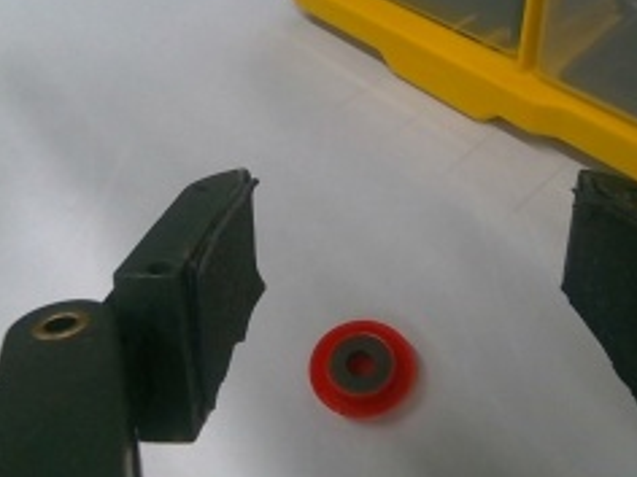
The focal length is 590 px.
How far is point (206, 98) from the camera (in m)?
0.261
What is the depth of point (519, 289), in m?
0.183
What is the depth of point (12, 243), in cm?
21.0
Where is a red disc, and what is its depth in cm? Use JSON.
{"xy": [365, 367], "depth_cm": 16.4}
